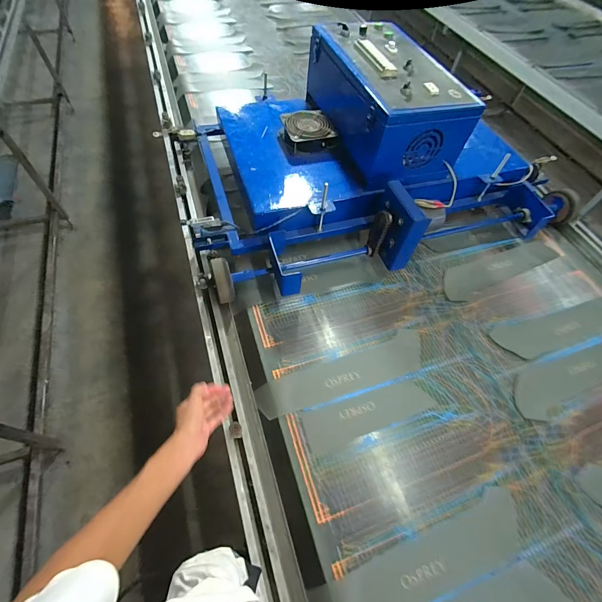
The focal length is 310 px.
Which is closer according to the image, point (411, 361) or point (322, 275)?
point (411, 361)

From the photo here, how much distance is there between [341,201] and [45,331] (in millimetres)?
1476

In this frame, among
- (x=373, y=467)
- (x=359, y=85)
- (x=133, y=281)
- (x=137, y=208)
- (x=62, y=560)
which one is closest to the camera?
(x=62, y=560)

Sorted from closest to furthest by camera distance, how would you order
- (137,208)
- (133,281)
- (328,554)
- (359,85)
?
(328,554), (359,85), (133,281), (137,208)

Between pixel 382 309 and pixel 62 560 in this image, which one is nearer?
pixel 62 560

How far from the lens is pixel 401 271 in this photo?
3.134 feet

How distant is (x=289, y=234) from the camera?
881 millimetres

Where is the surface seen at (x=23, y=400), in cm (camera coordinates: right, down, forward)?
(-131.8, 47.3, 147.5)

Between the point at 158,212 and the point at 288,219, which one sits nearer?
the point at 288,219

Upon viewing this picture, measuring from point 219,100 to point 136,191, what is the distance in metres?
0.982

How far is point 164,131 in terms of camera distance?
1.187m

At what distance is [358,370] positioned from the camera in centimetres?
77.9

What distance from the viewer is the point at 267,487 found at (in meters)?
0.633

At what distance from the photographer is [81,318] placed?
1568 mm

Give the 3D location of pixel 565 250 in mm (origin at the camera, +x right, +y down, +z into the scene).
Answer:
(896, -171, 1054)

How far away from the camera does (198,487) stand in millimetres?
1276

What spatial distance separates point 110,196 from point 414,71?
2.029m

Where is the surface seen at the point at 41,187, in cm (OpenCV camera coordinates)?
(-153.3, -67.2, 183.4)

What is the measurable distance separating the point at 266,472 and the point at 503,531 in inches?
19.86

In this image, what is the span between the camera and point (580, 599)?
0.598m

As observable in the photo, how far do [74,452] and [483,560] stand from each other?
1521mm

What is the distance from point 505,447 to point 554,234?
31.73 inches

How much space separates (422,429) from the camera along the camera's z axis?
2.385 feet
